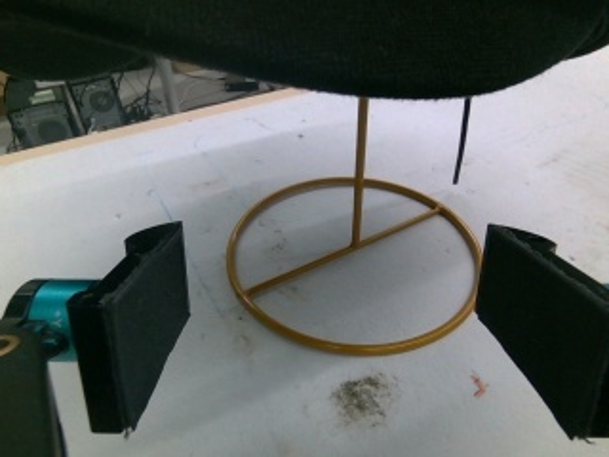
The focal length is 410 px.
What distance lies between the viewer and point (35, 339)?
0.203ft

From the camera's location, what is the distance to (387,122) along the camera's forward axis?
1.375 feet

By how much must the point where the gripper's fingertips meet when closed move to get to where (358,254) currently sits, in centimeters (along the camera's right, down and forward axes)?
(2.8, 0.9, 15.5)

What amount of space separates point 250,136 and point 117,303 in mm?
351

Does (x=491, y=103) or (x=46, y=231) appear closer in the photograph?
(x=46, y=231)

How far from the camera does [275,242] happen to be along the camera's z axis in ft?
0.917

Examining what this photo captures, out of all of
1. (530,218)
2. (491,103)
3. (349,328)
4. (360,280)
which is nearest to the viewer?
(349,328)

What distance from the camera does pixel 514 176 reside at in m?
0.336

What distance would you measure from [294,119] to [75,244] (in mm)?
244

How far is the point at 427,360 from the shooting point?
0.206 metres

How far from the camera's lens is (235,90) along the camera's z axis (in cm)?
222.2

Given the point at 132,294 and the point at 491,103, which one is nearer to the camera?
the point at 132,294

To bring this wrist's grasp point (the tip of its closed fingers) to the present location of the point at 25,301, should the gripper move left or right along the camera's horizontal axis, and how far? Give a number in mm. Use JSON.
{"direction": "left", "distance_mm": 58}

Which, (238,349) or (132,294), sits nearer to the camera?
(132,294)

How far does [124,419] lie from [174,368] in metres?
0.145

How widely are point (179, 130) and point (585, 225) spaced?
0.358 m

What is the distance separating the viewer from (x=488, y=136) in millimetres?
392

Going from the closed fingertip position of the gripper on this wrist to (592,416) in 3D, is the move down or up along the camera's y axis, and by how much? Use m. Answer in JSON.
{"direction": "down", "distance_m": 0.024}

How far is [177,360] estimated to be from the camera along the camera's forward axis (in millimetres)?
209

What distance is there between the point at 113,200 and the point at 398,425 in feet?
0.865

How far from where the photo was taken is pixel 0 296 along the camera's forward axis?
0.813 ft

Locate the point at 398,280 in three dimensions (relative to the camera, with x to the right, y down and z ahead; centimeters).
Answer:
(5.6, 3.1, 24.9)

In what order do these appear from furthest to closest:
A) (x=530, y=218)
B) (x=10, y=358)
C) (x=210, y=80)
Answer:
(x=210, y=80) → (x=530, y=218) → (x=10, y=358)

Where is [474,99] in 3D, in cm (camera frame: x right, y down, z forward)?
(18.7, -14.1, 45.7)

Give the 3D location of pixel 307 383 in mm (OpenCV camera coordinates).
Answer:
(1, 74, 198)

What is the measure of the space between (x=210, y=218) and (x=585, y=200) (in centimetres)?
27.7

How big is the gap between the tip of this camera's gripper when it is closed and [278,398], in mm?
108
